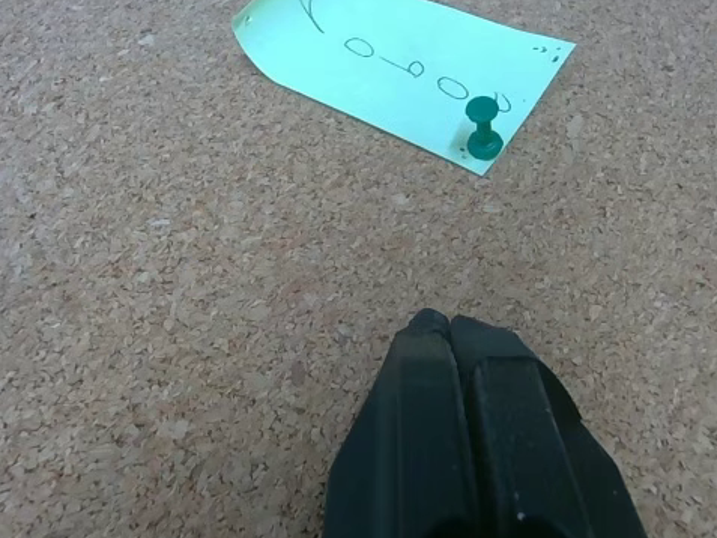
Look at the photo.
<question>Is the camera closer to the spot at pixel [672, 110] than to the spot at pixel [480, 409]?</question>
<answer>no</answer>
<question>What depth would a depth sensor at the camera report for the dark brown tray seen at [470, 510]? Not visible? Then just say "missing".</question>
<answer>missing</answer>
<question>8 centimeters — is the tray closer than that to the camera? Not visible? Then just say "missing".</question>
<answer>missing</answer>
<question>What is the distance between the camera and the spot at pixel [131, 56]?</question>
<answer>approximately 15.5 centimeters</answer>
<question>Is it the case that the green note seen at [399, 56] is closer to the camera than the spot at pixel [57, 510]? Not visible? Then just say "missing".</question>
<answer>no</answer>
